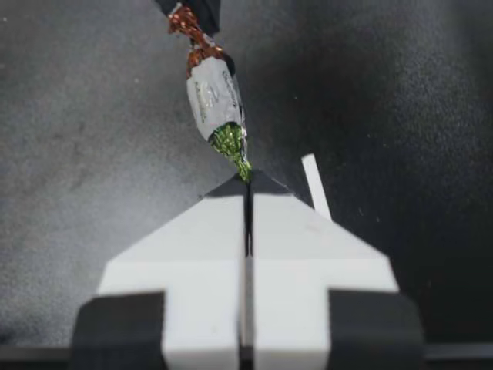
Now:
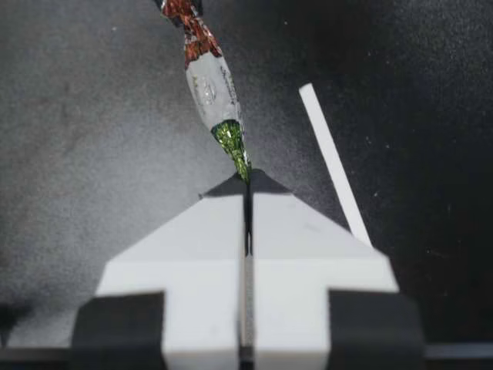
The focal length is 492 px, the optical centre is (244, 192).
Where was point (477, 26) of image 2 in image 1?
[466, 124]
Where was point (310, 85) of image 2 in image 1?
[312, 155]
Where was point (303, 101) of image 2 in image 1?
[304, 169]
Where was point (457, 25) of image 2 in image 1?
[449, 120]
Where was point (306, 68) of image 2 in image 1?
[310, 140]
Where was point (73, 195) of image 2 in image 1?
[73, 230]
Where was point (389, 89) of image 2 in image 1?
[384, 168]
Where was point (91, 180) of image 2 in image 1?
[92, 218]
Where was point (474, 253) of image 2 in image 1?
[450, 329]
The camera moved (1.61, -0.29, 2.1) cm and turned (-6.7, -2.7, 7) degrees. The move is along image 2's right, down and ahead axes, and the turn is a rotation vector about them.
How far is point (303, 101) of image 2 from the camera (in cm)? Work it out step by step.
In image 1: (304, 169)
Lens distortion: small
With the camera's turn undone = (304, 169) rotated by (6.7, 2.7, -7) degrees = (322, 102)
Shift in x = 322 − 303 = 19 px
Pixels from centre = 322 − 244 = 78 px
Depth = (focal length × move right − pixels from centre × move ahead) ÷ shift = (492 × 1.61 − 78 × 2.1) ÷ 19 = (792.12 − 163.8) ÷ 19 = 628.32 ÷ 19 = 33.1 cm
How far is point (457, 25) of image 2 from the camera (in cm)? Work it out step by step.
In image 1: (449, 120)
Lens distortion: small
With the camera's turn undone = (449, 120) rotated by (6.7, 2.7, -7) degrees = (468, 30)
Shift in x = 468 − 457 = 11 px
Pixels from centre = 468 − 244 = 224 px
Depth = (focal length × move right − pixels from centre × move ahead) ÷ shift = (492 × 1.61 − 224 × 2.1) ÷ 11 = (792.12 − 470.4) ÷ 11 = 321.72 ÷ 11 = 29.2 cm
